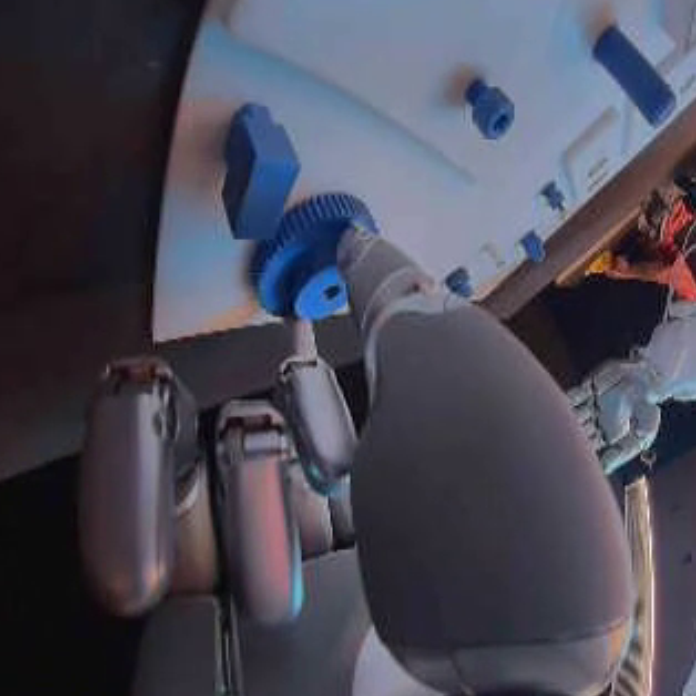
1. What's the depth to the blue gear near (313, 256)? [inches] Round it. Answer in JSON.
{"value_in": 5}
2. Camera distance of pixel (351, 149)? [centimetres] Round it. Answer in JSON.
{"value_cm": 10}
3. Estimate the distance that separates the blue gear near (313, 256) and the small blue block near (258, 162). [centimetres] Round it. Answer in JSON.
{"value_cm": 6}
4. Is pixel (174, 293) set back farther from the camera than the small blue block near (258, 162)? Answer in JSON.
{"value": true}
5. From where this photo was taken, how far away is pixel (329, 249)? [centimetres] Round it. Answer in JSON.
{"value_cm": 13}
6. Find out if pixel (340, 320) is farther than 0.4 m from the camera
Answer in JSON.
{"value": false}
